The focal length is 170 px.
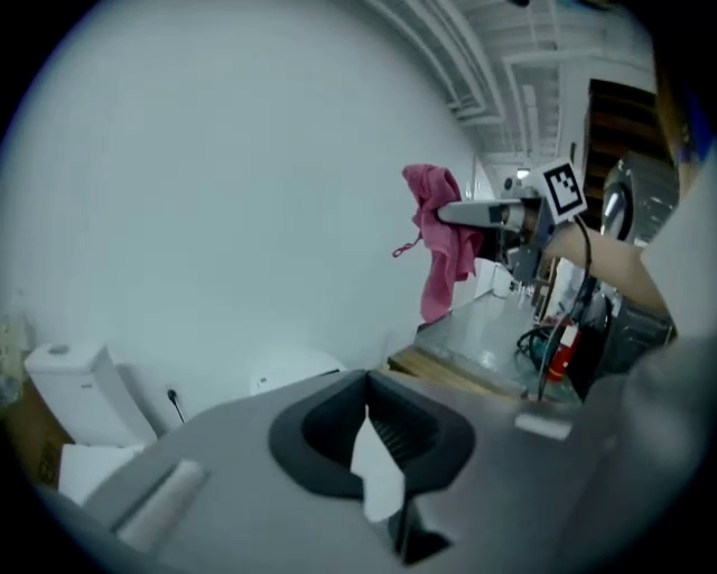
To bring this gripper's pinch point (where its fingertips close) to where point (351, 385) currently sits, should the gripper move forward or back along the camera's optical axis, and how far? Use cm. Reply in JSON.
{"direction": "back", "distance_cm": 2.1}

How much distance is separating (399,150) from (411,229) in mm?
521

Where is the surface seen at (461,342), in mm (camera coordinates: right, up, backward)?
(1015, -570, -1504)

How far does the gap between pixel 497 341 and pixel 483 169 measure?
96.81 inches

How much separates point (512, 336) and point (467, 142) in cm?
245.5

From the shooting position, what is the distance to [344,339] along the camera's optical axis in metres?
0.954

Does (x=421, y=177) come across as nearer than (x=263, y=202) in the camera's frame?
Yes

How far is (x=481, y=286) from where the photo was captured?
2900 millimetres

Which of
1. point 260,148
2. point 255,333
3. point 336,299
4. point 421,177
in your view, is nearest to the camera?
point 421,177

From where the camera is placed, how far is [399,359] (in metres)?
1.279

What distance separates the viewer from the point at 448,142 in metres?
1.211

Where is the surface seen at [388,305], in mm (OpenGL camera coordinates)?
(193, -135, -1142)

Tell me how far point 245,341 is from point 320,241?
0.535 metres

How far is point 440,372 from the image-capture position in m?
1.137

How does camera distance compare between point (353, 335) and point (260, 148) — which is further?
point (353, 335)

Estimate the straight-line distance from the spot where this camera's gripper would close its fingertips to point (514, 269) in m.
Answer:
0.217

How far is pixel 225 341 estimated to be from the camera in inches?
21.54

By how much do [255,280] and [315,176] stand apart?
0.493m

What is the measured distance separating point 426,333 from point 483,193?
2327mm

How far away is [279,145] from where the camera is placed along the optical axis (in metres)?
0.499

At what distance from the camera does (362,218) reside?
0.835m

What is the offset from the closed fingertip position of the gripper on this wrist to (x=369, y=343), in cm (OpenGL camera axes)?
(5.3, -33.9, -99.8)

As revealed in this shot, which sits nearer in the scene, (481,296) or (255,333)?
(255,333)

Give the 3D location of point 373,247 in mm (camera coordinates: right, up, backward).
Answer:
(76, 219, -932)

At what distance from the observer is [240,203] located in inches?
19.16

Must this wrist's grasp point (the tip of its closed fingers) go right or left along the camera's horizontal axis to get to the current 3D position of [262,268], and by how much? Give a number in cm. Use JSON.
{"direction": "left", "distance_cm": 38.3}

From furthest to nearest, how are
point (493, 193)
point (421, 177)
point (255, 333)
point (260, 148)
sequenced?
point (493, 193) → point (255, 333) → point (260, 148) → point (421, 177)
